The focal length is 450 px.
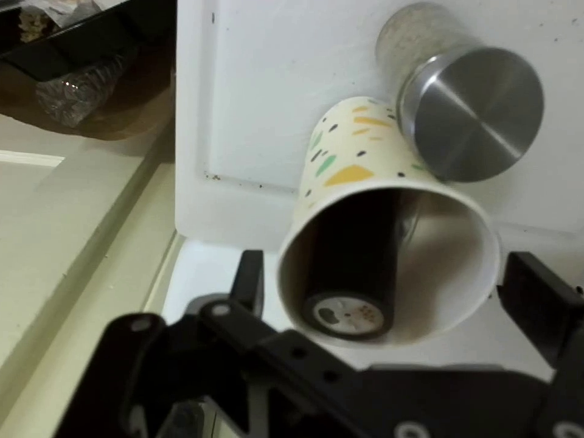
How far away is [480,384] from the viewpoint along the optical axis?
9.1cm

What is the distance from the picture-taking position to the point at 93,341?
35.0cm

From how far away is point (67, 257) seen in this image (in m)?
0.394

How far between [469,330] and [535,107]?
20.4 centimetres

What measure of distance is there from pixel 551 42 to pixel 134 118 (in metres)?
0.402

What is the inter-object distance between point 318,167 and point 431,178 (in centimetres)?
5.0

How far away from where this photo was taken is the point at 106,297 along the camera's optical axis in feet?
1.282

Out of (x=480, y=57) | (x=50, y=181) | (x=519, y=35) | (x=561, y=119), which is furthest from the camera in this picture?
(x=50, y=181)

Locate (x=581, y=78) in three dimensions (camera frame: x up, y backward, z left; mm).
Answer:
(73, -232, -151)

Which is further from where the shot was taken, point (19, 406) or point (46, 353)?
point (46, 353)

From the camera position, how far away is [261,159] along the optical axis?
0.271 metres

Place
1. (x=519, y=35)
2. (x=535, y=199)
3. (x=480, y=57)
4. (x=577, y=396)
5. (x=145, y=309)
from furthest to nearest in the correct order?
(x=145, y=309) > (x=535, y=199) > (x=519, y=35) > (x=480, y=57) > (x=577, y=396)

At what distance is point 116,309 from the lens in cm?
38.0

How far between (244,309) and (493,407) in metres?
0.061

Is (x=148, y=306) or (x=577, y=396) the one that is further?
(x=148, y=306)

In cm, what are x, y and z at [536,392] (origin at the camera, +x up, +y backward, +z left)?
(-3.4, -8.7, -4.8)

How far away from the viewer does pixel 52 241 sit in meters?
0.410

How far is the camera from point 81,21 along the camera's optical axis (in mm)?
368

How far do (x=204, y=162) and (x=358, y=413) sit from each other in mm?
223

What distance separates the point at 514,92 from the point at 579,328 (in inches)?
3.02

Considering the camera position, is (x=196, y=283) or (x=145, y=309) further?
(x=145, y=309)

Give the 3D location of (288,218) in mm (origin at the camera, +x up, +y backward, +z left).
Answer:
(0, -295, 3)

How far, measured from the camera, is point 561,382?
82 mm
